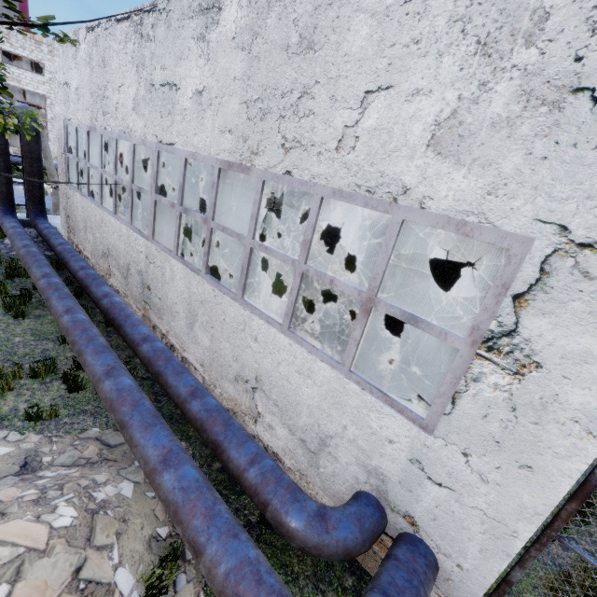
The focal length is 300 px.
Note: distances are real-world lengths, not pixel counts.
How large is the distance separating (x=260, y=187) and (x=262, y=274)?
2.31 m

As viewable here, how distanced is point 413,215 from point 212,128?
14.4 feet

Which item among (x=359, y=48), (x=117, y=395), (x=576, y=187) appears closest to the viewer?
(x=576, y=187)

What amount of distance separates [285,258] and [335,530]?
384 cm

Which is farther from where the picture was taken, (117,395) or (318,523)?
(117,395)

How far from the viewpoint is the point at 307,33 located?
13.5 feet

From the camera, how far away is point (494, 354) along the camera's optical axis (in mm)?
3119

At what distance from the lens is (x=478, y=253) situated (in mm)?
19297

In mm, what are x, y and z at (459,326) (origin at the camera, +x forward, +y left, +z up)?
(13328, -7185, -1270)

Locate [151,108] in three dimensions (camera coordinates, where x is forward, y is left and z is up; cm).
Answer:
(717, 353, 456)

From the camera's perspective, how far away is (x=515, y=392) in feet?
9.98

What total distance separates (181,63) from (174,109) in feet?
2.78

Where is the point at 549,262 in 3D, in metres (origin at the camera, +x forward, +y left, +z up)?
(2.74, -2.31, 0.33)

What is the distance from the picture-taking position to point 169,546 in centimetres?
388

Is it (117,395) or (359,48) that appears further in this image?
(117,395)

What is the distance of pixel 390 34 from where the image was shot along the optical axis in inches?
134

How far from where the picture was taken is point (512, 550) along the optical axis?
3.24 m

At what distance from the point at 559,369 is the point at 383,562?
310cm

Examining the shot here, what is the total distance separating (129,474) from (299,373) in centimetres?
318

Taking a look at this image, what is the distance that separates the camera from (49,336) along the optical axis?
7766mm

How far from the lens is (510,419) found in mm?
3098

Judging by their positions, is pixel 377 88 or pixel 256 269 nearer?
pixel 377 88

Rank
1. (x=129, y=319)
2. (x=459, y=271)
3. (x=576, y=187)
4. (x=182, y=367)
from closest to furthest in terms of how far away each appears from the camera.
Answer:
(x=576, y=187) → (x=182, y=367) → (x=129, y=319) → (x=459, y=271)
